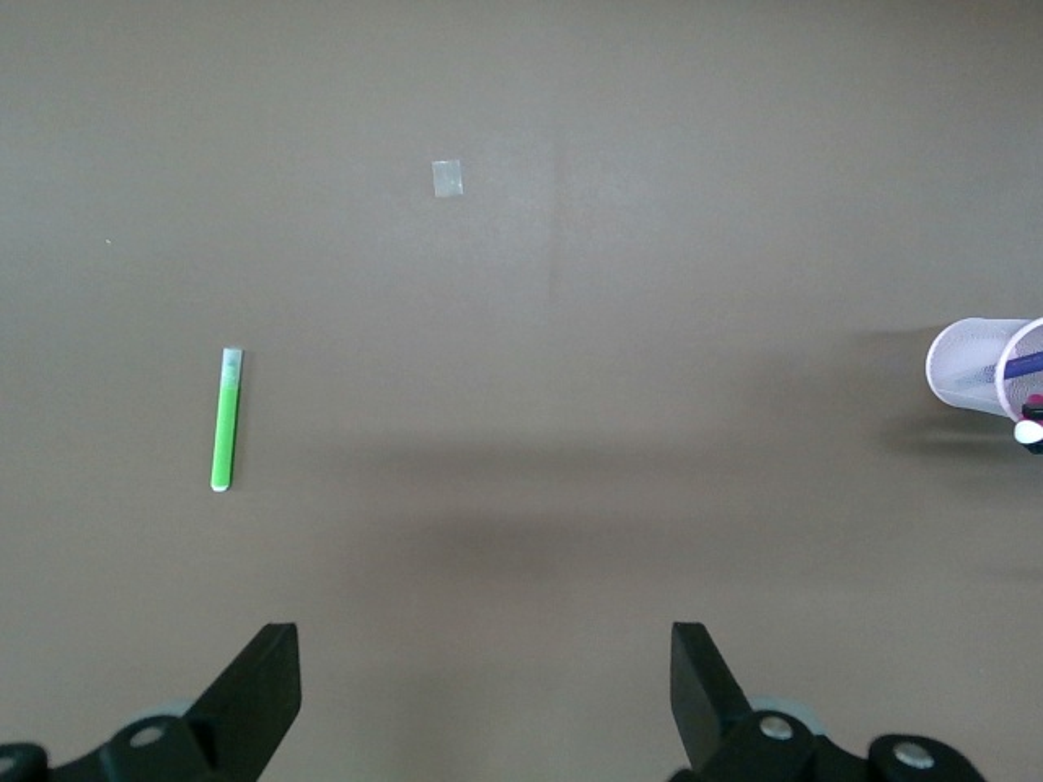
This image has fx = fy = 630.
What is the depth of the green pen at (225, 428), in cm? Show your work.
True size ≈ 13.5 cm
Edges: (220, 491), (233, 347)
Apparent size = sqrt((233 - 220)^2 + (491 - 347)^2) = 145 px
Distance = focal length * true size / apparent size = 630 * 13.5 / 145 = 58.7 cm
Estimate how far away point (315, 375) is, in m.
0.57
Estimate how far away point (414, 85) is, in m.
0.53
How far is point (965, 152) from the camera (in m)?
0.54
